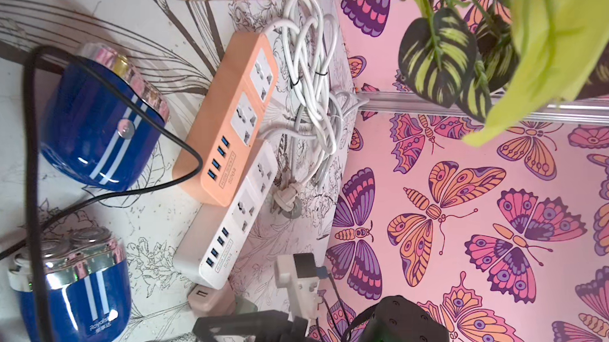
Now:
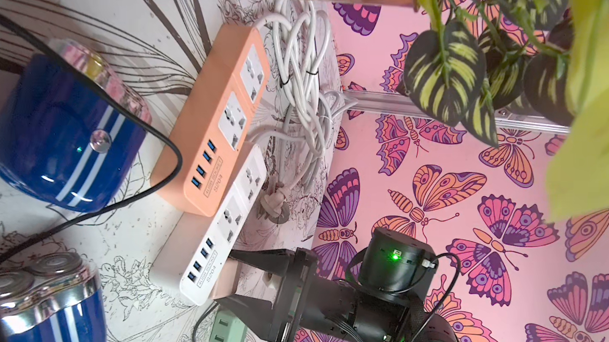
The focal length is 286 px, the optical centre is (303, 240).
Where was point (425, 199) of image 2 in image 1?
[442, 195]
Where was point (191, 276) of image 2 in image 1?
[209, 261]
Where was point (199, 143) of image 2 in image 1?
[214, 139]
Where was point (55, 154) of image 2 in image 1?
[89, 138]
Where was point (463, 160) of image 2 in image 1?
[480, 155]
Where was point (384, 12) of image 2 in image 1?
[392, 13]
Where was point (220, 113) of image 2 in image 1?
[232, 112]
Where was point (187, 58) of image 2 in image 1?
[202, 61]
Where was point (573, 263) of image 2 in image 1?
[603, 257]
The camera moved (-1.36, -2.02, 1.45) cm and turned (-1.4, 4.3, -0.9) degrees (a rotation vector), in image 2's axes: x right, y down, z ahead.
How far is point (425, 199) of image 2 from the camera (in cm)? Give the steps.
Same point in image 1: (442, 195)
Lens distortion: small
With the camera's turn undone = (442, 195) rotated by (1.4, -4.3, 0.9) degrees = (418, 191)
Shift in y = 191 − 199 = -8 px, too small to triangulate
Depth by eye ≈ 71.1 cm
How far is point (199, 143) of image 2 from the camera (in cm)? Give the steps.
Same point in image 1: (214, 139)
Lens distortion: small, but non-square pixels can throw off triangulation
Depth by eye ≈ 21.4 cm
